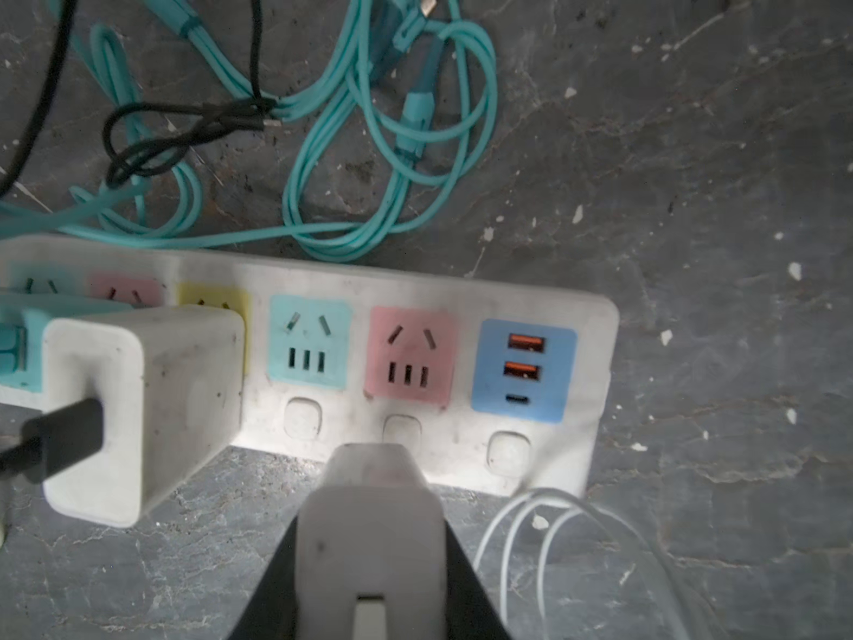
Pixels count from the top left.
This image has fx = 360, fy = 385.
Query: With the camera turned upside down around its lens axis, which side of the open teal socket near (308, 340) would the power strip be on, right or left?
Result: left
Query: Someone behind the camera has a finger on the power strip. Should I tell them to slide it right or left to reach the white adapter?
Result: left
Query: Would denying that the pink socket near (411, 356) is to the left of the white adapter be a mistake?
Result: no
